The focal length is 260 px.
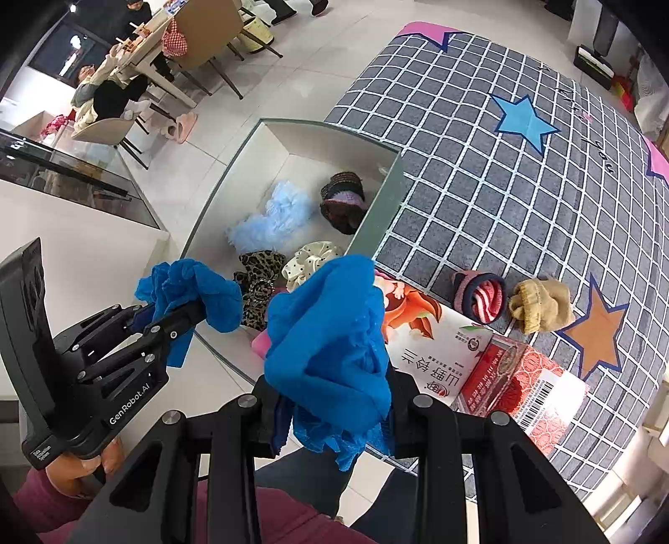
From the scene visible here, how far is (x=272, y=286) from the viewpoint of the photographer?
0.329m

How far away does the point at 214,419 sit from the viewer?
0.071m

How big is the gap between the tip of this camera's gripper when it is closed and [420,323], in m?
0.134

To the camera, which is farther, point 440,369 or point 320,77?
point 320,77

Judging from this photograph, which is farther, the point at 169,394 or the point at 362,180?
the point at 169,394

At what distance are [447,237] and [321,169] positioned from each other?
20.5cm

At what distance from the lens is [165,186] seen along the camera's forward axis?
1377mm

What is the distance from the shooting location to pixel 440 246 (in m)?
0.300

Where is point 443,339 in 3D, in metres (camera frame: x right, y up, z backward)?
(0.102, -0.051, -0.228)

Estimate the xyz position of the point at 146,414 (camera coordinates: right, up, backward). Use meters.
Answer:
(-1.312, -0.882, -1.250)

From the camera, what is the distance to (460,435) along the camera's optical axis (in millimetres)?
64

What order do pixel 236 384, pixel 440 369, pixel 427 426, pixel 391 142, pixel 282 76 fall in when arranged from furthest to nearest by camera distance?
pixel 282 76 > pixel 236 384 > pixel 391 142 > pixel 440 369 > pixel 427 426

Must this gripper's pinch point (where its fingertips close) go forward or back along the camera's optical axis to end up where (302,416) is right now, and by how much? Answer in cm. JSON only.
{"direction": "back", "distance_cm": 4.2}

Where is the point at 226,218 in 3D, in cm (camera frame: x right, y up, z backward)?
(-15.8, 9.7, -33.7)

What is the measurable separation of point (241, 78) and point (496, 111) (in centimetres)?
182.2

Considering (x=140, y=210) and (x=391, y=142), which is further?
(x=140, y=210)

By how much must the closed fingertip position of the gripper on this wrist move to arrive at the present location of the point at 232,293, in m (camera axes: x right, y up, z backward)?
(-0.074, 0.031, -0.040)

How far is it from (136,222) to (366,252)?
1.400m

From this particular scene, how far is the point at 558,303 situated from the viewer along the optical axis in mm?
210

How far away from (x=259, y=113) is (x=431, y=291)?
1.429 meters

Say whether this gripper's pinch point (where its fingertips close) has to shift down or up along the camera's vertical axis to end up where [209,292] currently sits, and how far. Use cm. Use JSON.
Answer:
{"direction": "up", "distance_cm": 3.2}

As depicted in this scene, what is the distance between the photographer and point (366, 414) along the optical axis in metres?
0.072

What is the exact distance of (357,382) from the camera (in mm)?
76

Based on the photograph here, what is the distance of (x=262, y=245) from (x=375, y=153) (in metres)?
0.190

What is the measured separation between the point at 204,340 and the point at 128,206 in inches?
60.14

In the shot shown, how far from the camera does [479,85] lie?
289 mm

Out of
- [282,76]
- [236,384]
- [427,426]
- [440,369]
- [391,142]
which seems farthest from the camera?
[282,76]
